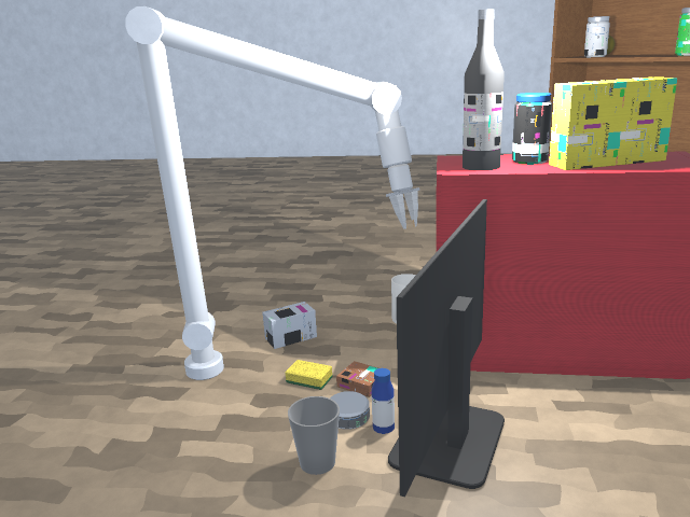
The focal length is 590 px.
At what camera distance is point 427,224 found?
2352 millimetres

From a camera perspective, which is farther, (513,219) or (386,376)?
(513,219)

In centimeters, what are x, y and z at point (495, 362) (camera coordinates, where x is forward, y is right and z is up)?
(128.5, 32.9, -22.8)

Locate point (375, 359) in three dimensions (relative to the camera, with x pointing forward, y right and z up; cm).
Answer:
(137.0, 7.2, -23.5)

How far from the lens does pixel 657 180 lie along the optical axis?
1103mm

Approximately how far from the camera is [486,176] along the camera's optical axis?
114.8 cm

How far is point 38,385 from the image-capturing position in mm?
1332

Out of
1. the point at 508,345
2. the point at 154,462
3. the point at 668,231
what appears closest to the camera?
the point at 154,462

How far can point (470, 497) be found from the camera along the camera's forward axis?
3.097ft

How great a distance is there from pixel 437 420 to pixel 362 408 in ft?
0.66

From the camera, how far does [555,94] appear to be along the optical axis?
1.15 meters

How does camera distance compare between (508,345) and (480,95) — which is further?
(508,345)

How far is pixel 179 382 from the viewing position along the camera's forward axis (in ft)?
4.30

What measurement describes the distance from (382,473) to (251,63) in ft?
2.64

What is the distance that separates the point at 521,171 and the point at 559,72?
1.02m

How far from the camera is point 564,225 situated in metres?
1.16

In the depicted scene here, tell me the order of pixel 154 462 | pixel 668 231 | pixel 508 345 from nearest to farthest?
pixel 154 462
pixel 668 231
pixel 508 345

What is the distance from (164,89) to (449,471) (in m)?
0.87

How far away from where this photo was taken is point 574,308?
3.985 feet

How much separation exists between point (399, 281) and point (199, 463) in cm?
71.7

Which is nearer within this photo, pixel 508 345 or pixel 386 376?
pixel 386 376

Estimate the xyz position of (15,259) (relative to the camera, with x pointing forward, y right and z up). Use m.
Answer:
(2.187, -1.227, -0.002)

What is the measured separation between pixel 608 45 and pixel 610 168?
3.235 ft
